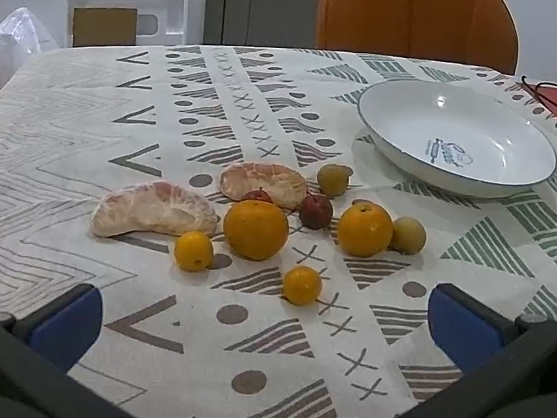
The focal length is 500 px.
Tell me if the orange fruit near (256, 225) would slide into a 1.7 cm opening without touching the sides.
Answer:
No.
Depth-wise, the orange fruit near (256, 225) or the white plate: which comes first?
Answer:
The orange fruit.
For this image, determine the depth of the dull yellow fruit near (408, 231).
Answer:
34.1 cm.
